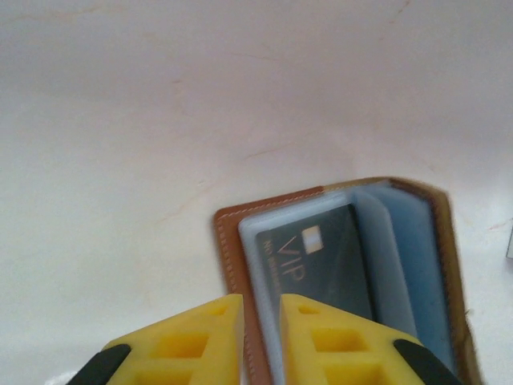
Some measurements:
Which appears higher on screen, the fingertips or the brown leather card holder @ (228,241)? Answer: The brown leather card holder @ (228,241)
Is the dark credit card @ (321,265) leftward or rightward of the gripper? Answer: Right
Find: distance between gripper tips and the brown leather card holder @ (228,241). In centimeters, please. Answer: About 5.3 cm
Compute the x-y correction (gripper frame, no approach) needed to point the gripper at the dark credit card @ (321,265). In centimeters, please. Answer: Right by 3.0 cm, then down by 2.9 cm
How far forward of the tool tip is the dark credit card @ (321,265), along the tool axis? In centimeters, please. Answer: About 5.7 cm
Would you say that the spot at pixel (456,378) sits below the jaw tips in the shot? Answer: Yes
